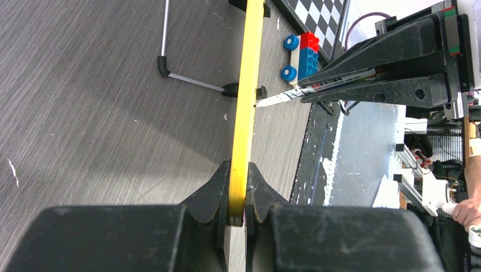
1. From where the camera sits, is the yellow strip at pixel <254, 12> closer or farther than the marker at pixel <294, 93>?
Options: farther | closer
closer
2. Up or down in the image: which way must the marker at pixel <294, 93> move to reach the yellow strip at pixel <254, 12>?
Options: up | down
up
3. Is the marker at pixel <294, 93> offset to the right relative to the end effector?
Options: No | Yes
Yes
